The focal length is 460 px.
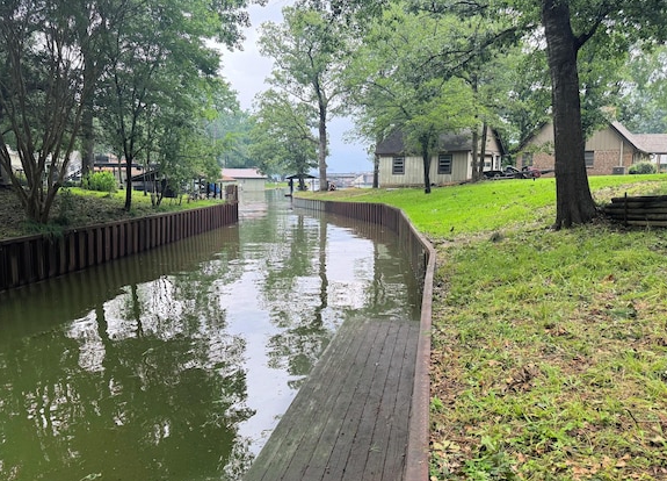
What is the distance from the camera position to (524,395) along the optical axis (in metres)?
3.62

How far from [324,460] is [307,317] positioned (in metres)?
4.83

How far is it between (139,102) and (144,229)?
17.4 feet

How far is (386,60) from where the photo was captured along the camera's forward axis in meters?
28.1

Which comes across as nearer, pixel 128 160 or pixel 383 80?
pixel 128 160

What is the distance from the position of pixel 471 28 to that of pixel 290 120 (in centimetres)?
3383

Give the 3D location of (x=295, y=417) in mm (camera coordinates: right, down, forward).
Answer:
(-386, 1783, 4609)

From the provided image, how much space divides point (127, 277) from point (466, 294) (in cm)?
950

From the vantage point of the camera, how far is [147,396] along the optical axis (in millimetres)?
5505

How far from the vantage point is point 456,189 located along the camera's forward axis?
27222 mm

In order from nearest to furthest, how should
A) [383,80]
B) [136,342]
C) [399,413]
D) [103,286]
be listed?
1. [399,413]
2. [136,342]
3. [103,286]
4. [383,80]

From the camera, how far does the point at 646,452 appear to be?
9.02ft

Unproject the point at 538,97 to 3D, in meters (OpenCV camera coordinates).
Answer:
(6.02, -4.20, 13.59)

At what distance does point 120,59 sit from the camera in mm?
16550

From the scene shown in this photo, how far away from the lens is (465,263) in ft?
28.9

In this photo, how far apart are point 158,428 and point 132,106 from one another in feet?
54.5

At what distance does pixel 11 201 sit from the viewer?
15815 mm

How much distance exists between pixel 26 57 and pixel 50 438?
42.0 feet

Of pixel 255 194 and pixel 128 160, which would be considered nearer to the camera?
pixel 128 160

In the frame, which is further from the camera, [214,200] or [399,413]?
[214,200]

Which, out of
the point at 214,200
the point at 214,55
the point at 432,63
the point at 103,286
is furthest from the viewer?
the point at 214,200

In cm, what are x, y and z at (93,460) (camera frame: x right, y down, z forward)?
(-225, 206, 427)

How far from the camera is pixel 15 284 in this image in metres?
10.6
